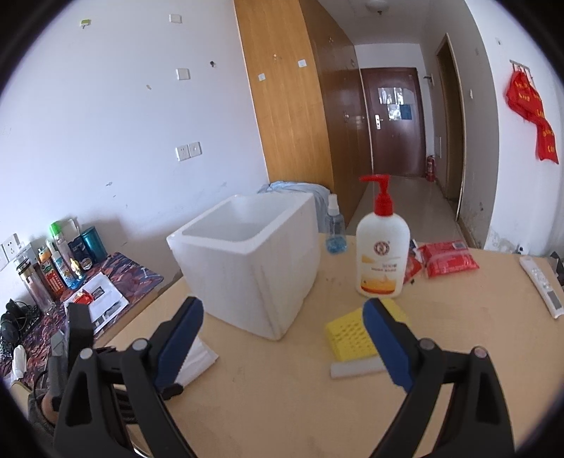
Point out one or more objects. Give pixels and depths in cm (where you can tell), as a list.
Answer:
- red packet (448, 259): 31.2 cm
- small blue spray bottle (335, 229): 43.9 cm
- sponge (347, 335): 24.0 cm
- remote (541, 285)
- lotion pump bottle (382, 261): 28.0 cm
- box (247, 268): 22.2 cm

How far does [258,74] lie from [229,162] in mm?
809

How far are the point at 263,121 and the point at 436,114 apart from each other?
277.8 centimetres

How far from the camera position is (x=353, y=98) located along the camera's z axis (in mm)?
2185

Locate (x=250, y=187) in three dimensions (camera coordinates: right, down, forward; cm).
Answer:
(-24.6, -40.7, 164.7)

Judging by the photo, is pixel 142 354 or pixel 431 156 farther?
pixel 431 156

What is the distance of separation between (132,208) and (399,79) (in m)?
4.04

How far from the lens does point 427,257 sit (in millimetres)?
344

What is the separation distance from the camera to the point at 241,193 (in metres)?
1.57

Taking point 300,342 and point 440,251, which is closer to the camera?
point 300,342

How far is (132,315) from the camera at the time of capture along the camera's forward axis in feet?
1.30

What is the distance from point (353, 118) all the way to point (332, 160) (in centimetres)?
112.8

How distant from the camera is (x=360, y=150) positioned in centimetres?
254.1

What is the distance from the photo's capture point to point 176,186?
1086 millimetres

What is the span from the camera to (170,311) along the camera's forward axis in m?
0.38

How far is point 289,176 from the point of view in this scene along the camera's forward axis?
1.75 metres

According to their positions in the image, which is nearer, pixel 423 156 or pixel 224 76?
pixel 224 76

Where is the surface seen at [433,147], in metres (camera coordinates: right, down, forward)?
(2.606, -1.601, 2.811)
